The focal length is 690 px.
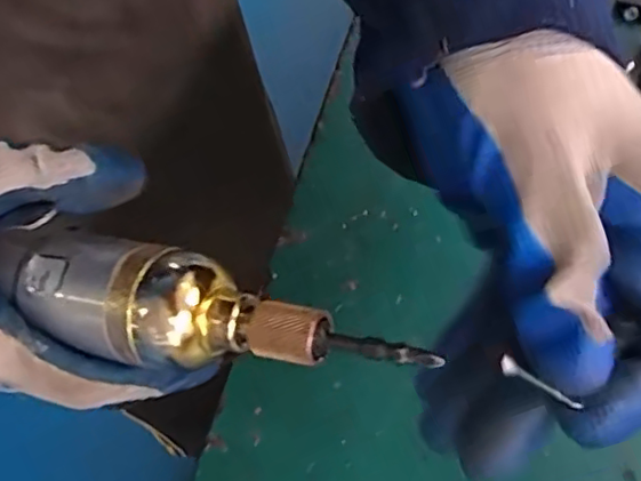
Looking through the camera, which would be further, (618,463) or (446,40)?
(618,463)

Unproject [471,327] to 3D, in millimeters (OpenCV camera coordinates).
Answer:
(49, 28, 217)

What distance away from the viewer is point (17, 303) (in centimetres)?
23.6

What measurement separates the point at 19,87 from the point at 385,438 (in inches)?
13.81

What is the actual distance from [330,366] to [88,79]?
302mm

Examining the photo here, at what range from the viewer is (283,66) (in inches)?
32.13

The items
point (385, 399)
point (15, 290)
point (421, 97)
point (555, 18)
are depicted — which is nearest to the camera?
point (555, 18)

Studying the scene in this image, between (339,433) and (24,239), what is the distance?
5.27 inches

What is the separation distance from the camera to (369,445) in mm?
264

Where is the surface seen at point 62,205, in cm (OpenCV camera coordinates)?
(-8.2, -1.0, 23.4)

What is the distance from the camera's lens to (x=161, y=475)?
1731 millimetres

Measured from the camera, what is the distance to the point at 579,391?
0.173 metres

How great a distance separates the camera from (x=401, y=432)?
265 millimetres

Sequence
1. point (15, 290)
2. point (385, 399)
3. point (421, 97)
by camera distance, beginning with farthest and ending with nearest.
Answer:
point (385, 399) → point (15, 290) → point (421, 97)

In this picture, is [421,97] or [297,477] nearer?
[421,97]

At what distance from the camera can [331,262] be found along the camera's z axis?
0.308 metres

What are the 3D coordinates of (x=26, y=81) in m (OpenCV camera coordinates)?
(-0.185, -0.099, 0.475)

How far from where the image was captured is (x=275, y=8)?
814 millimetres

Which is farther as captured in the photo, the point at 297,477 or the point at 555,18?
the point at 297,477

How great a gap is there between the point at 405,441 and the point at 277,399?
0.055 m

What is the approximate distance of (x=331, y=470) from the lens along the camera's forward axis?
0.856ft

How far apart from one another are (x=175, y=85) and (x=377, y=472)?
0.360 metres

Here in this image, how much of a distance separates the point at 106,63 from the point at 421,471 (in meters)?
0.353
